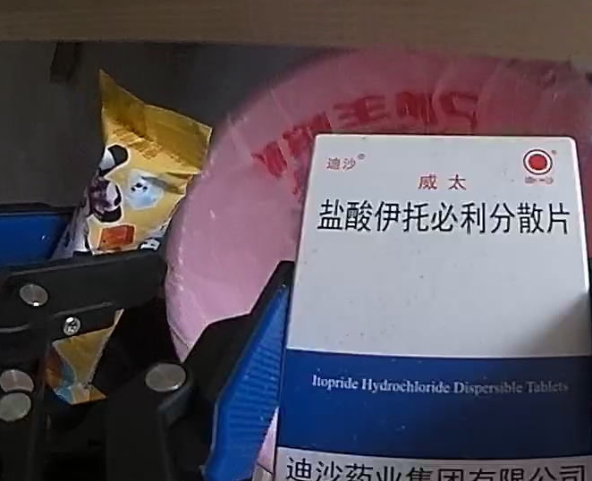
**How far from the camera would you say pixel (417,418) is?**
10 centimetres.

**How far from the camera would you say pixel (401,74) is?**
31 centimetres.

**How far from the camera would you say the wrapper at (137,189) is?**
14 centimetres.

**How far from the camera would you say pixel (452,68) is?**
28 centimetres.

**How far from the camera would you say pixel (388,248) is?**
11 centimetres.

**How far from the camera would you say pixel (364,116) is?**
36 centimetres.

**How much more depth does pixel (307,205) have than pixel (219,386)?**
3 centimetres.

